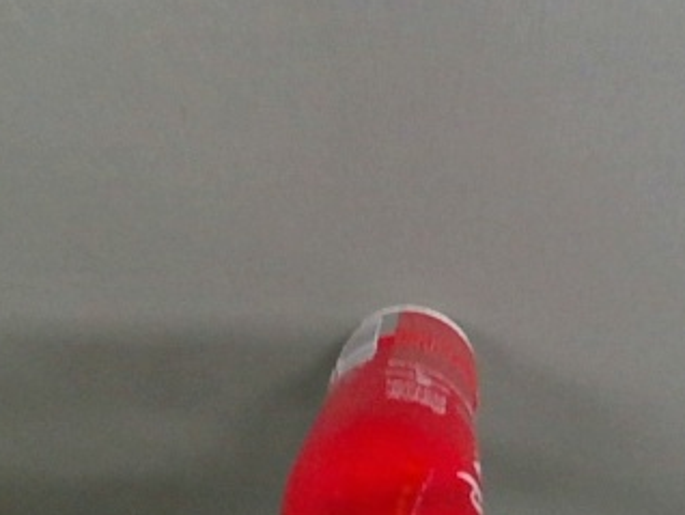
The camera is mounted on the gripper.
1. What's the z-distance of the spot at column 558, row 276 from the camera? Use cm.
29.6 centimeters
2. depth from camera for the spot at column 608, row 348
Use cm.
30.0 centimeters
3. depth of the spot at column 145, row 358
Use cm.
32.0 centimeters
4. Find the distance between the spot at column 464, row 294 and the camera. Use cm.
30.1 centimeters
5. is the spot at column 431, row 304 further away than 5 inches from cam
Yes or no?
yes
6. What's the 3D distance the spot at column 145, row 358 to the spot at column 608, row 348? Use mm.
173 millimeters
